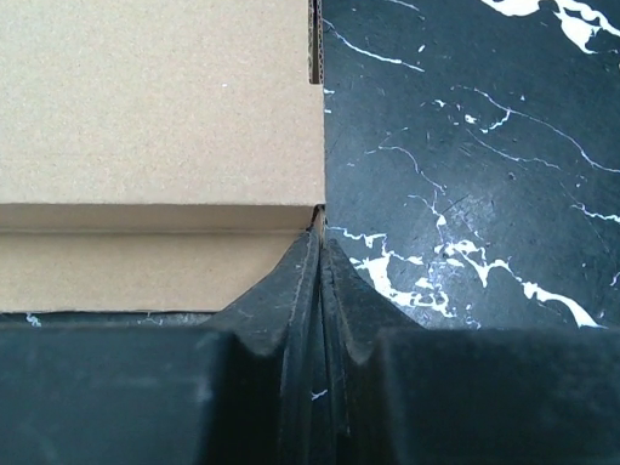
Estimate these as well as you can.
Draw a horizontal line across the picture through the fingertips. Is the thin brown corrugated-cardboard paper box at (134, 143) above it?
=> Yes.
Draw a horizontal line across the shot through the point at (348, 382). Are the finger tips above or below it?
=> The finger tips appear above the point at (348, 382) in the shot.
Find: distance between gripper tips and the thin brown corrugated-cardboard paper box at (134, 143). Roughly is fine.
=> About 65 mm straight-line.
